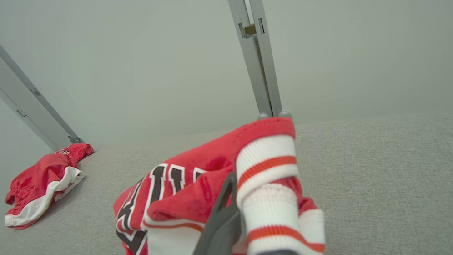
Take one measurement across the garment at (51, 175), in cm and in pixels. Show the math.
True size ≈ 23.5 cm
Endpoints: (4, 218), (87, 144)
Size in the image = √((87 - 4)² + (218 - 144)²) = 111 px
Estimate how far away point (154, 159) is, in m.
0.446
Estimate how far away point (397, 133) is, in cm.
32.0
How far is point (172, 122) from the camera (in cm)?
86.4
